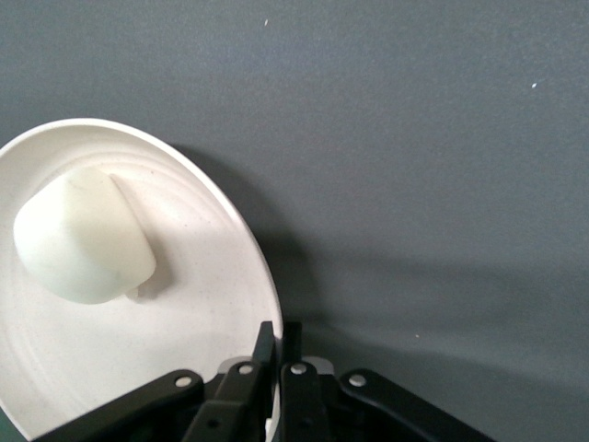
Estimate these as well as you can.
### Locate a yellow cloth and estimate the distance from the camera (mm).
Not in the image.

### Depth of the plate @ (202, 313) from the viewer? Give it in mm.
Approximately 178 mm.

